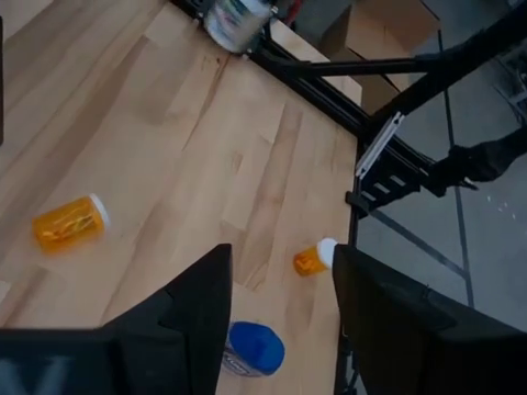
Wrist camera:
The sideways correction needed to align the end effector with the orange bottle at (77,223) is twenty centimetres left.
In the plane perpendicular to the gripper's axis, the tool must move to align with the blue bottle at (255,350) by one centimetre left and twenty-two centimetres down.
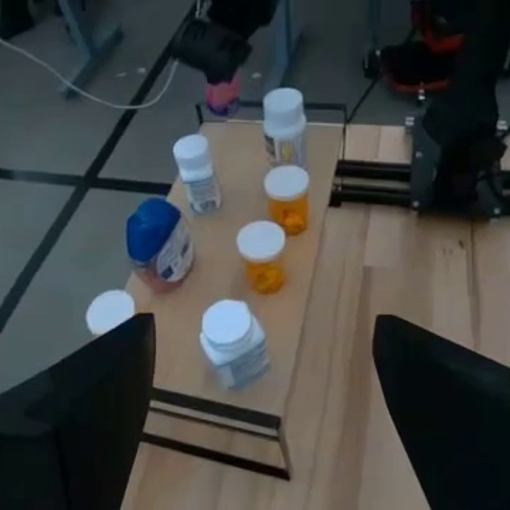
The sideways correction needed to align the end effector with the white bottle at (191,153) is five centimetres left.
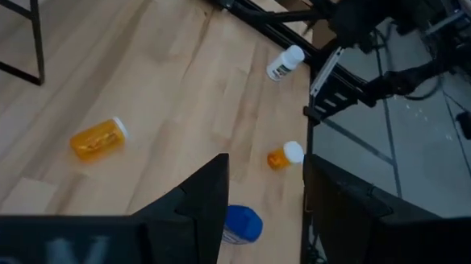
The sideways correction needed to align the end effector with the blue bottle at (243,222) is one centimetre left.
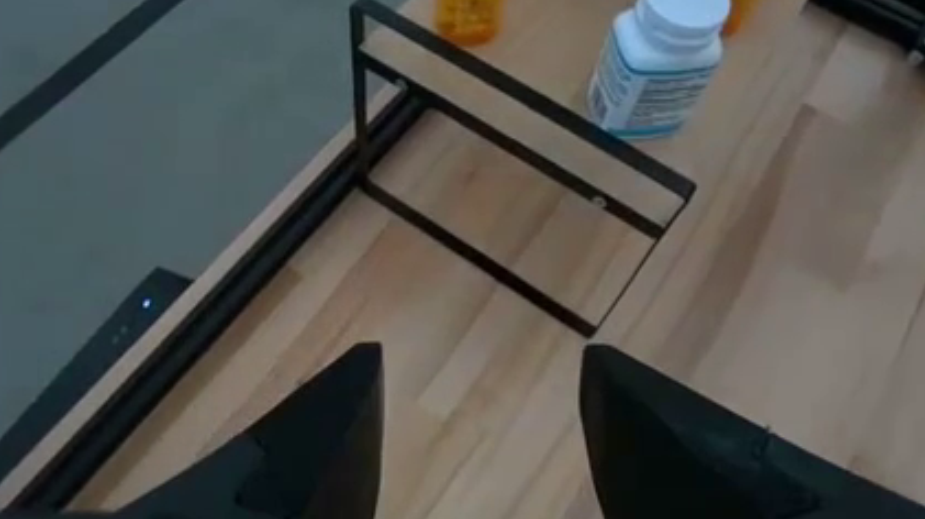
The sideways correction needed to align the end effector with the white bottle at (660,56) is ten centimetres right.
